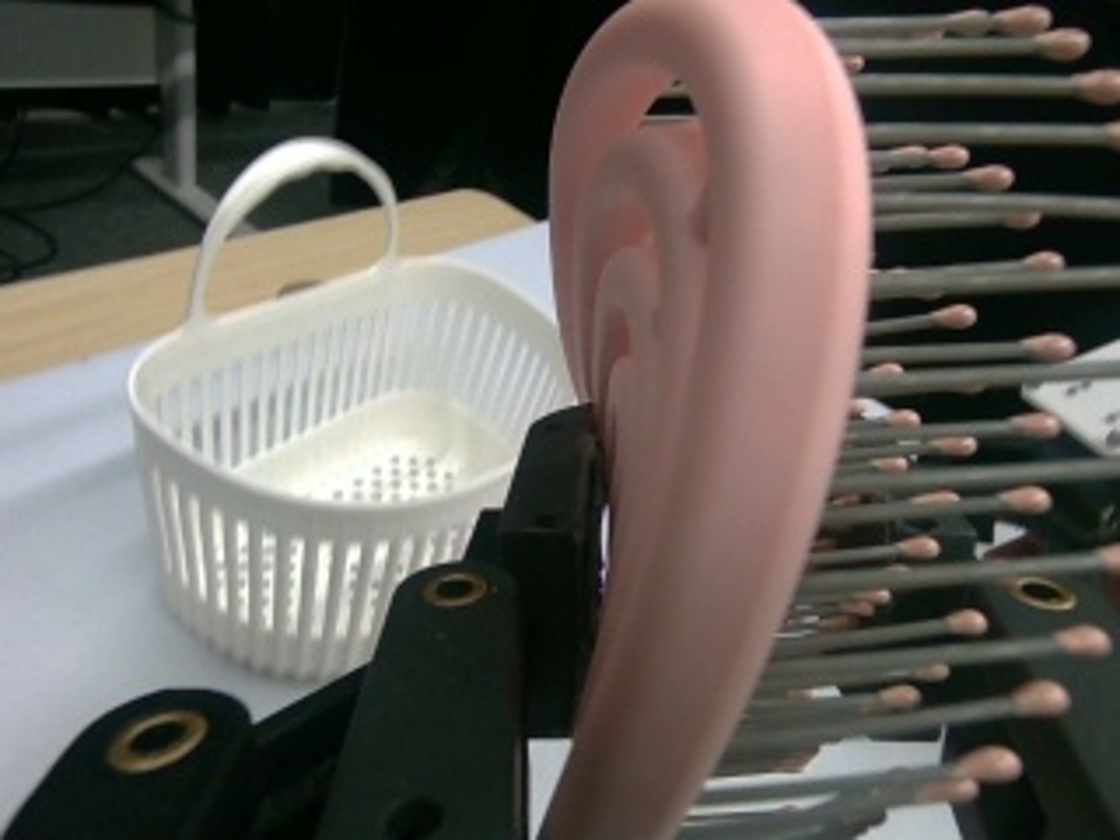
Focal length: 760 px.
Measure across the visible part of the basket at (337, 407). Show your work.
Real span ≈ 16.5 cm
Opposite edges: (166, 595), (437, 256)
Span in the image = √((437 − 166)² + (595 − 256)²) = 434 px
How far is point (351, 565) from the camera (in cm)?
23.7
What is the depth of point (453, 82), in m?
1.465
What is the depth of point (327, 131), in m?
2.139
